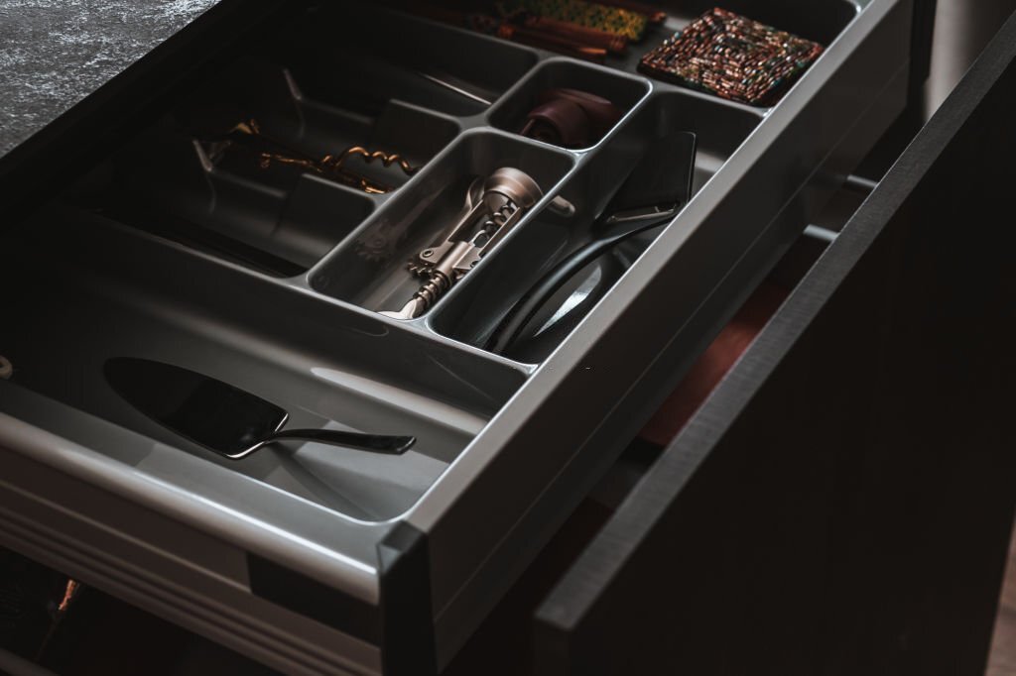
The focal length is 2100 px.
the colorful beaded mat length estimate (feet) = 0.5
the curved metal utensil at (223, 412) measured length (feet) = 0.7
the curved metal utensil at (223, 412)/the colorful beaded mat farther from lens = colorful beaded mat
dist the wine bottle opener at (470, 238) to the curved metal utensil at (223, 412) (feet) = 0.9
